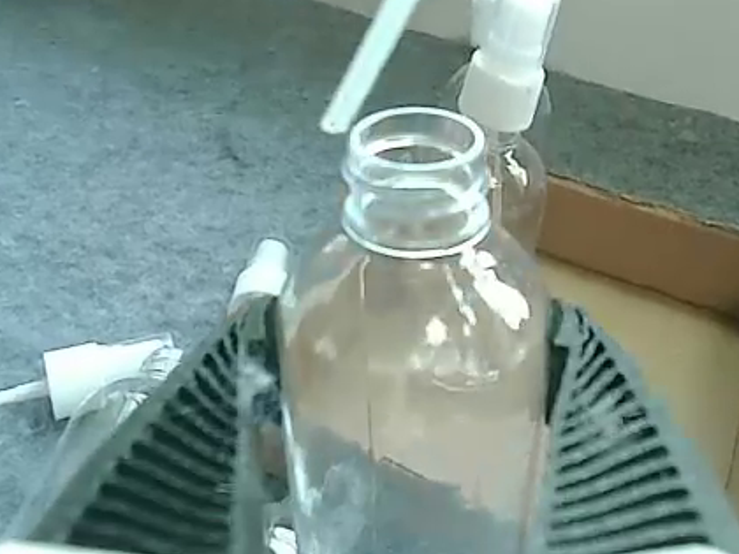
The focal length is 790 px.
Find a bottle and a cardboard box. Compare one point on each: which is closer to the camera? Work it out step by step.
Bottle: at (414, 315), depth ≈ 10.0 cm
Cardboard box: at (699, 298), depth ≈ 32.7 cm
Depths: 10.0 < 32.7
Answer: bottle
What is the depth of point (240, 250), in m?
0.341
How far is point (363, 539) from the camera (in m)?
0.115
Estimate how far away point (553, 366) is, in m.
0.109
